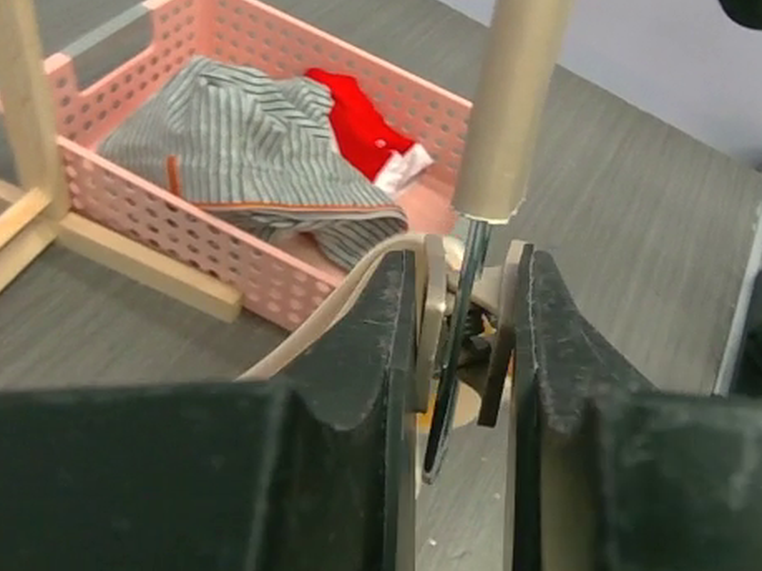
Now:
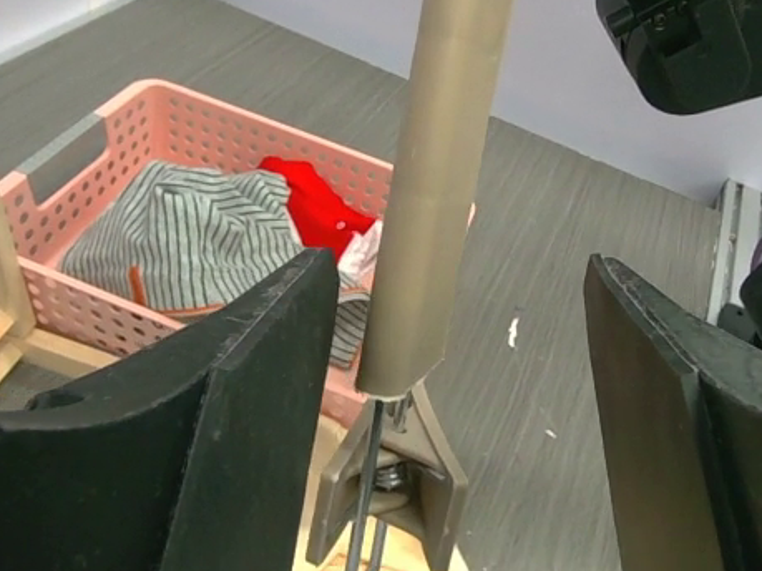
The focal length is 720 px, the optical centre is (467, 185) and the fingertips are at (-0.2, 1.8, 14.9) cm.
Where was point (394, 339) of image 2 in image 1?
[495, 169]
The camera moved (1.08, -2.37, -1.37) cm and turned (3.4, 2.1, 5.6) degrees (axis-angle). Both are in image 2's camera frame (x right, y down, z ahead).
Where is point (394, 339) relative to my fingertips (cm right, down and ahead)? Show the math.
In image 1: (495, 169)
Lens distortion: small
Without the rotation = (495, 169) rotated by (-3.4, -2.1, -5.6) degrees = (469, 210)
Shift in y = 210 - 339 = -129 px
Pixels from centre = 210 - 185 = 25 px
Depth = (focal length × move down - pixels from centre × move ahead) / shift = (720 × (-2.37) - 25 × (-1.37)) / (-129) = (-1706.4 - (-34.25)) / (-129) = -1672.15 / (-129) = 13.0 cm
Right of the camera = (x - centre x) × depth / focal length = (394 - 467) × 13.0 / 720 = -1.3 cm
Down from the camera = (y - centre y) × depth / focal length = (339 - 185) × 13.0 / 720 = 2.8 cm
From the fingertips = (right, down, depth) - fingertips = (-1.3, 2.8, 13.0) - (-0.2, 1.8, 14.9) = (-1.1, 1.0, -1.9) cm
Is that point where the fingertips would close? yes
